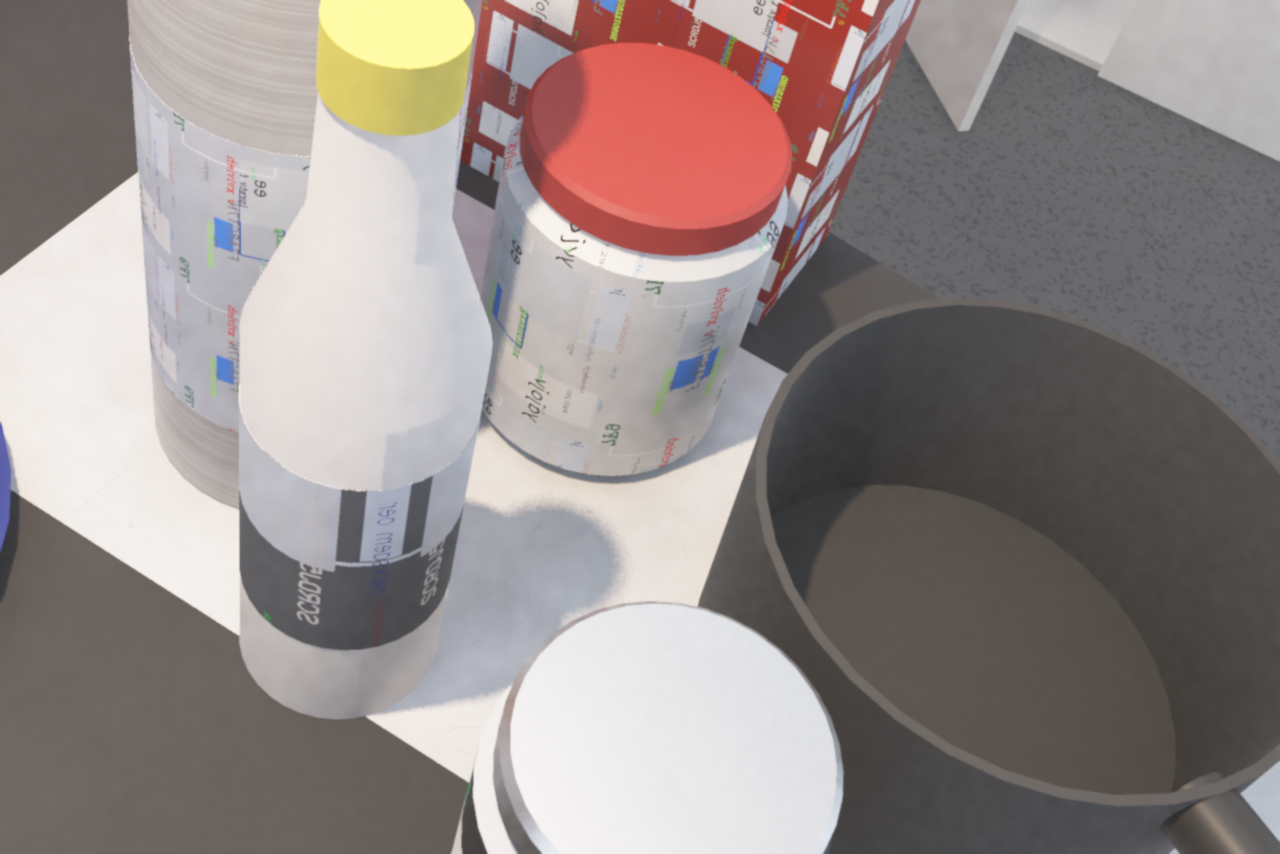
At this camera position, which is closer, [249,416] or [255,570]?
[249,416]

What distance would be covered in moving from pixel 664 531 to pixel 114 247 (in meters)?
0.22

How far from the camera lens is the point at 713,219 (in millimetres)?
456

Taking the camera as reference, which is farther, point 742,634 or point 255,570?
point 255,570

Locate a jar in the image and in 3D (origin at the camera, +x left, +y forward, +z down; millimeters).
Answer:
(628, 254), at (3, 462, -50)

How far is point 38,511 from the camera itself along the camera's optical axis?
493mm

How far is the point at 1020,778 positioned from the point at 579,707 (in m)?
0.13

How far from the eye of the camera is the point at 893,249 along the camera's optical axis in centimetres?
171.0

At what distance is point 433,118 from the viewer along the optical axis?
315mm

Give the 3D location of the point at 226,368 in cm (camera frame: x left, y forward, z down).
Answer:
(11.8, 45.5, -1.7)

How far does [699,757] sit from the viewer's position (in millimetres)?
322

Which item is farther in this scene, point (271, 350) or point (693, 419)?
point (693, 419)

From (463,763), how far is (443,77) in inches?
9.10

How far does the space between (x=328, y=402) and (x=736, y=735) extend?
0.12m

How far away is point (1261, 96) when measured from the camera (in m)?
1.90

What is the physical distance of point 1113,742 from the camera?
1.680 feet

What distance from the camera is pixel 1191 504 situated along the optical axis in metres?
0.51

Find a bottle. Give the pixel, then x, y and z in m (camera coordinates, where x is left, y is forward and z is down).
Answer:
[362, 375], at (0.062, 0.356, -0.012)

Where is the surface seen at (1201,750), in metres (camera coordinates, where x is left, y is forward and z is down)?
(-0.175, 0.496, 0.101)
